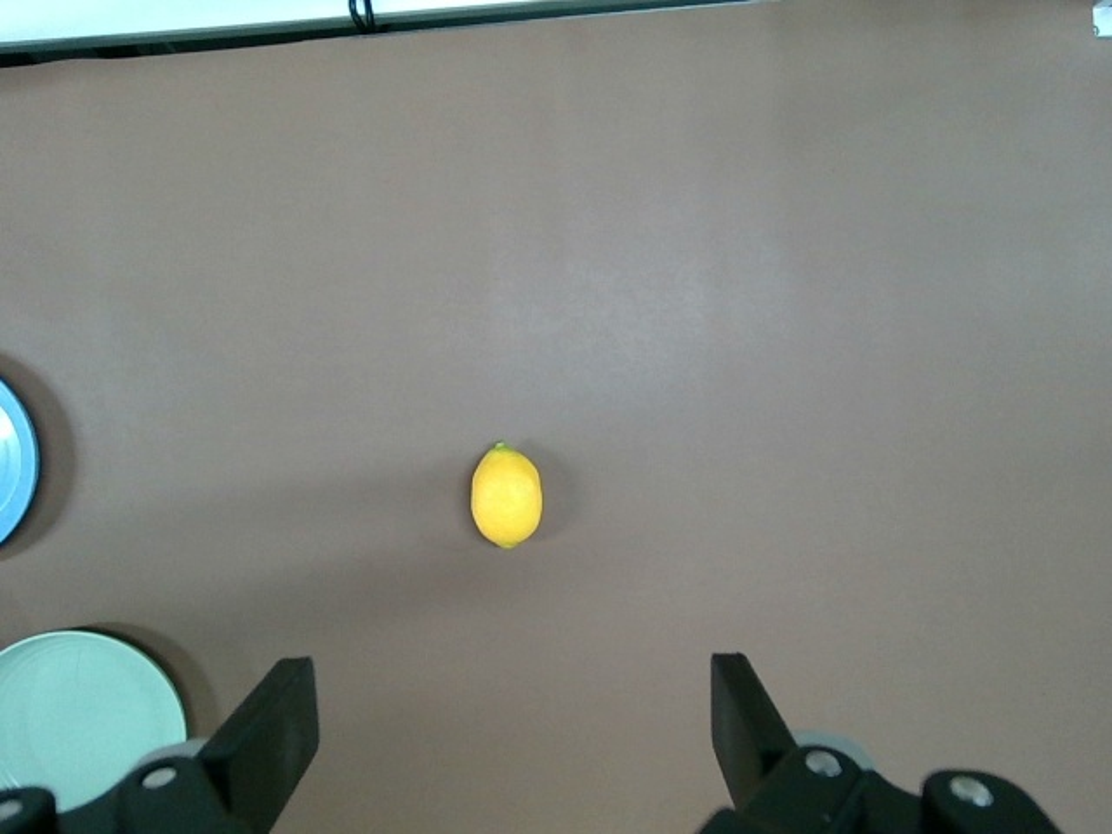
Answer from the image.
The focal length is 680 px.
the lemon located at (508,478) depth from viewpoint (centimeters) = 57.0
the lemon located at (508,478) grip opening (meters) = 0.060
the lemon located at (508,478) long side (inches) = 3.5
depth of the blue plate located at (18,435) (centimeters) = 58.6
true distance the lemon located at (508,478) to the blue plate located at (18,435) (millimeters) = 435
